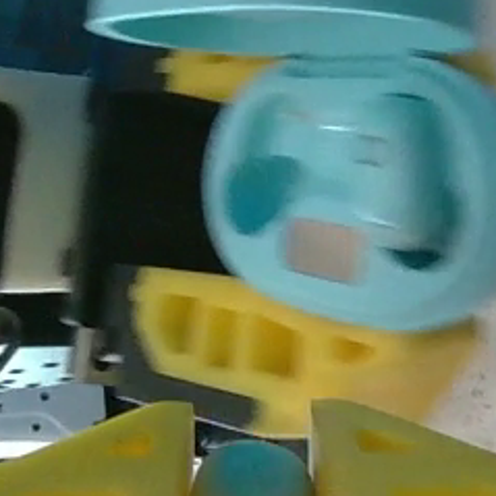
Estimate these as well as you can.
Rotate the picture 90 degrees anticlockwise: which edge, top or bottom, is the charging case at (368,214) now closer to? -> top
Suppose the robot wants the earbud at (395,146) to leave its view as fast as possible. Should it rotate the camera right or left? -> left
